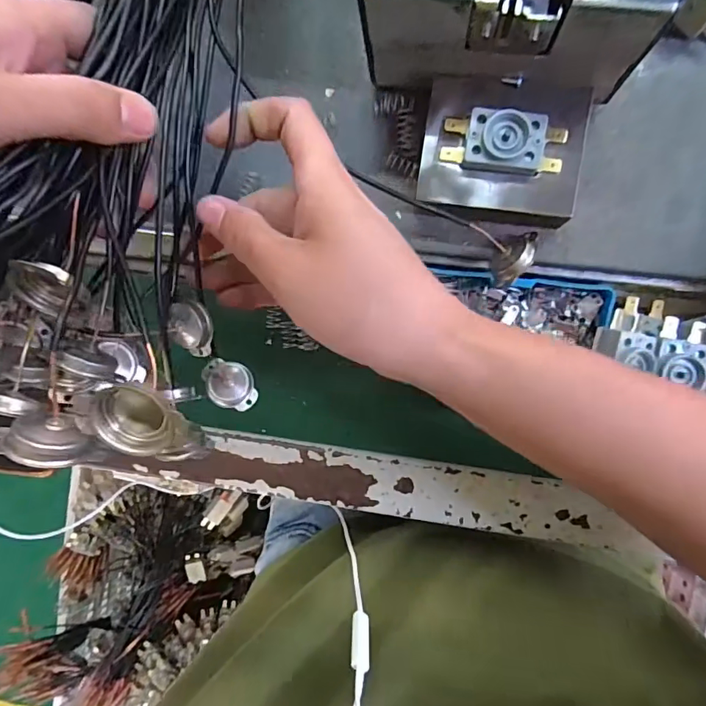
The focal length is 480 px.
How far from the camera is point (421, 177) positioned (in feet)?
0.833

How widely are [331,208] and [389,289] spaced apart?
0.040 meters

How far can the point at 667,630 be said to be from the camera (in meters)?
0.296

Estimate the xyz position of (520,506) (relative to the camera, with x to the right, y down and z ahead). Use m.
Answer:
(0.108, 0.098, 0.308)

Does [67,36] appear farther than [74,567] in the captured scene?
No

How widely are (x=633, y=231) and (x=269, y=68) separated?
0.228m

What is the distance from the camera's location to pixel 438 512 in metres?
0.314

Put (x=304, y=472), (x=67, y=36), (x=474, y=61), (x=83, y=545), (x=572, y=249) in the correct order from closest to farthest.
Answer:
(x=67, y=36) < (x=474, y=61) < (x=572, y=249) < (x=304, y=472) < (x=83, y=545)

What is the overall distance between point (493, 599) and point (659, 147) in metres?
0.276

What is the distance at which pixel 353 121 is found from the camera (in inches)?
11.15

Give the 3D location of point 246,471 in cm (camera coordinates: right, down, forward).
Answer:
(-7.3, 8.1, 32.9)

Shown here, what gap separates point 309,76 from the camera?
28.4cm

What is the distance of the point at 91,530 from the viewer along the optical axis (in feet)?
2.527

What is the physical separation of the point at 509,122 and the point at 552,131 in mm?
25

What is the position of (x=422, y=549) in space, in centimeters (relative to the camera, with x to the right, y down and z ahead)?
(4.8, 13.4, 32.8)

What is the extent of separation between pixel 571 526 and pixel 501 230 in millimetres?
191

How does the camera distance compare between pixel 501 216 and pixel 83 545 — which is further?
pixel 83 545

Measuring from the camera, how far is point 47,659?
2.554 ft

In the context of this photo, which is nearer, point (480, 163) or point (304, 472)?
point (480, 163)

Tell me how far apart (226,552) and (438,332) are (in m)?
0.743

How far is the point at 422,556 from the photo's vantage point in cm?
31.9

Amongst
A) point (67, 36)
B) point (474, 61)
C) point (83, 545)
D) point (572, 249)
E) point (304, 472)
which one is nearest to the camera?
point (67, 36)

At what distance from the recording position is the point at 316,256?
0.598 ft
